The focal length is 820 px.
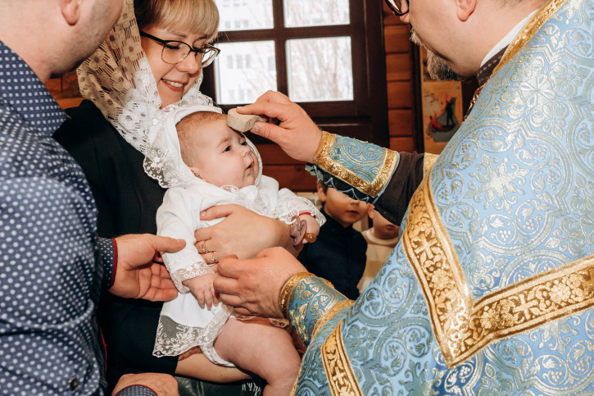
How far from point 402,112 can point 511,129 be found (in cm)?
316

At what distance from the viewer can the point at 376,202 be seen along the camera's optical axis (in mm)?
2074

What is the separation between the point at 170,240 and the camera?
1670 millimetres

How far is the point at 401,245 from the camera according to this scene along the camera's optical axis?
1.19 m

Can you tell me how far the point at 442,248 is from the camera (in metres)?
1.15

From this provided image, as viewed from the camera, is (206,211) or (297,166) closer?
(206,211)

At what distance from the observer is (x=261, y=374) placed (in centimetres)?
173

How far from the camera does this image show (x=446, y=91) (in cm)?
400

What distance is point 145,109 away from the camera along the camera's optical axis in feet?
6.41

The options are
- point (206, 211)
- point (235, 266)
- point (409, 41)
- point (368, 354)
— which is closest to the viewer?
point (368, 354)

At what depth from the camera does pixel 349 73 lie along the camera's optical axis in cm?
444

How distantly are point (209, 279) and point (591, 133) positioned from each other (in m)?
0.92

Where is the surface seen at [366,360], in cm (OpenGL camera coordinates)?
(10, -23, -118)

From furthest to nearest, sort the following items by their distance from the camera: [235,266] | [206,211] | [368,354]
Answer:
[206,211] > [235,266] > [368,354]

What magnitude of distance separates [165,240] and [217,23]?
60cm

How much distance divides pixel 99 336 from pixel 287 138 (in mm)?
789

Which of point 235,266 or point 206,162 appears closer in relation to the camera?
point 235,266

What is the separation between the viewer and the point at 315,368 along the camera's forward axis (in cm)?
124

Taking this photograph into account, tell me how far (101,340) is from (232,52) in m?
3.38

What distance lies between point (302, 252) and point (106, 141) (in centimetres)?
55

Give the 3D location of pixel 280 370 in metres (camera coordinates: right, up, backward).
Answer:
(-0.03, -0.35, -1.71)

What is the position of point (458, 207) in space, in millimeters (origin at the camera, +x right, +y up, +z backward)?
(230, -14, -1147)

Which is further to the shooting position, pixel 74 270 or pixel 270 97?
pixel 270 97
